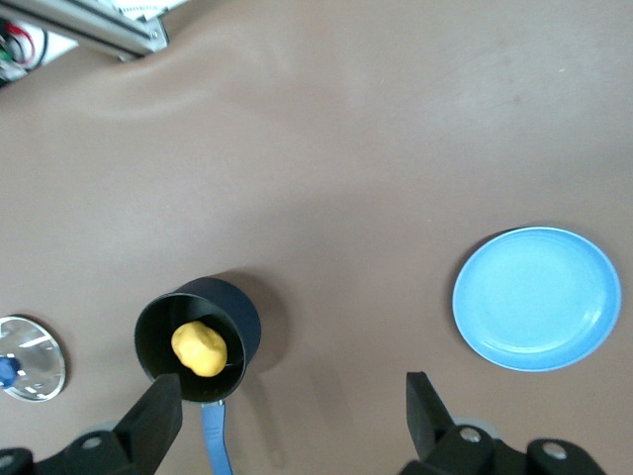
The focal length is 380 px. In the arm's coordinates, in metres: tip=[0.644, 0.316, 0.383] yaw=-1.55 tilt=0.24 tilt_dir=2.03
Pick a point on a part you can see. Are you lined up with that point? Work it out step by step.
Part you can see: at (536, 298)
Spot straight below the gripper: (366, 224)
Error right in the picture ≈ 0.224 m
Error up in the picture ≈ -0.092 m
Picture right, in the arm's axes = (cos(yaw), sin(yaw)) = (cos(-1.55), sin(-1.55)) = (0.021, -1.000)
Picture up, in the arm's axes = (-sin(yaw), cos(yaw)) = (1.000, 0.021)
Move = error right × picture right + error up × picture up = 0.224 × (0.021, -1.000) + (-0.092) × (1.000, 0.021) = (-0.087, -0.226) m
New position = tip + move = (0.644, 0.316) + (-0.087, -0.226) = (0.557, 0.090) m
Length of the move = √((-0.087)² + (-0.226)²) = 0.242 m
Lined up (within 0.02 m)? 0.242 ≥ 0.02, so no
